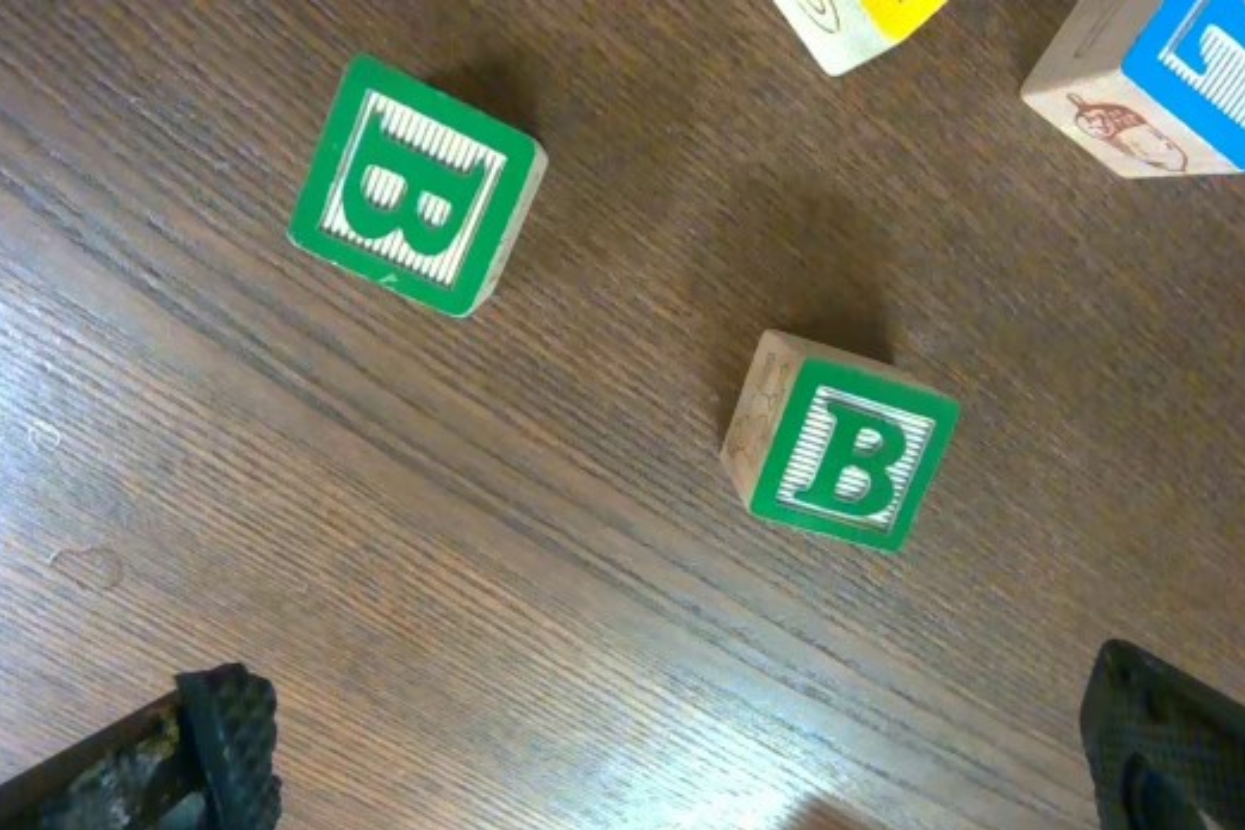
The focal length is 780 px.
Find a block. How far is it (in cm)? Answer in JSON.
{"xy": [428, 170], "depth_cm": 11.7}
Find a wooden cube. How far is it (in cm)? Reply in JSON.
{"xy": [840, 39], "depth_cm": 13.1}
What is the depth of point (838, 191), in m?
0.152
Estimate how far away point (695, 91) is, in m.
0.145
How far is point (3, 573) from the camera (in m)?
0.160
